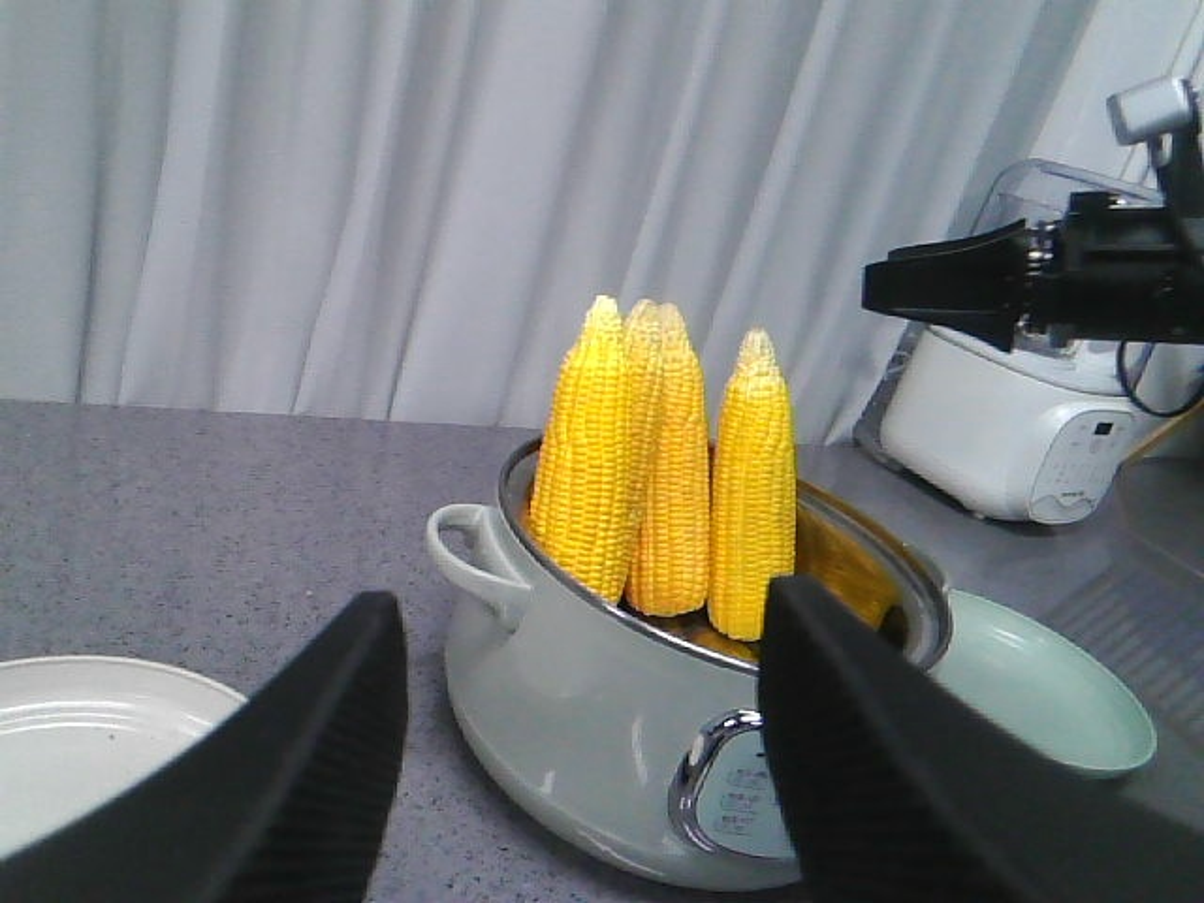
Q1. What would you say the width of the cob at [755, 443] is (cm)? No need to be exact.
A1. The cob at [755, 443]: about 5 centimetres.

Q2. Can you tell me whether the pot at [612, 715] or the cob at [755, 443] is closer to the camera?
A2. The pot.

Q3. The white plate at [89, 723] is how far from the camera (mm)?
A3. The depth is 418 millimetres.

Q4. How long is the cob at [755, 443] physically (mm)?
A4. I'd put the cob at [755, 443] at 181 millimetres.

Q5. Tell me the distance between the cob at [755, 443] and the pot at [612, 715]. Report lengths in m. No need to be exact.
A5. It comes to 0.20 metres.

